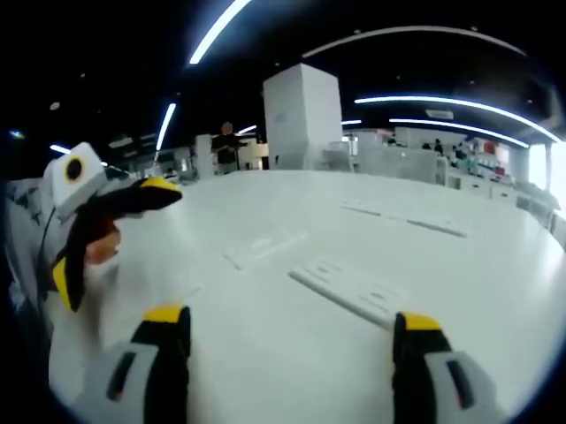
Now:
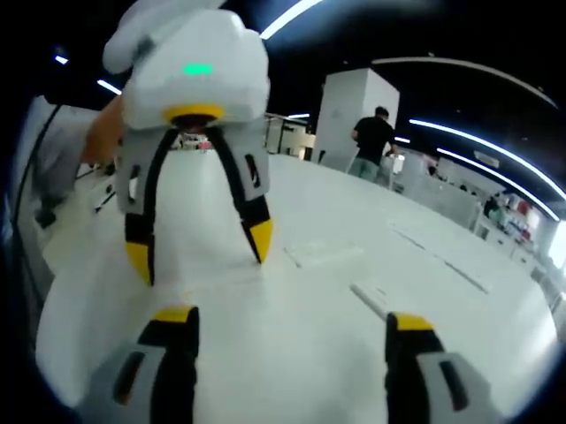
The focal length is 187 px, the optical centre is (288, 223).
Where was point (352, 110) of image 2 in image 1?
[295, 109]
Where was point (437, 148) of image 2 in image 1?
[389, 120]
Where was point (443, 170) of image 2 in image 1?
[401, 138]
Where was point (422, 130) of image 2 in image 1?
[369, 106]
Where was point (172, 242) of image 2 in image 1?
[135, 276]
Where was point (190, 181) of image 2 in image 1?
[150, 221]
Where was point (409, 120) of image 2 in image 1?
[354, 101]
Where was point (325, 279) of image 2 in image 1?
[263, 273]
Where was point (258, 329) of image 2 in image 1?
[198, 329]
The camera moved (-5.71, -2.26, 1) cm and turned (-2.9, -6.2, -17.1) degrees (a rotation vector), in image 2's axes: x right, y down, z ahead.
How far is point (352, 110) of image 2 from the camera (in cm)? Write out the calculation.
In image 1: (295, 109)
Lens distortion: too large to triangulate
Estimated depth ≈ 178.8 cm
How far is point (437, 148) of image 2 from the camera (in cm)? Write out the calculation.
In image 1: (389, 120)
Lens distortion: too large to triangulate
Estimated depth ≈ 281.8 cm
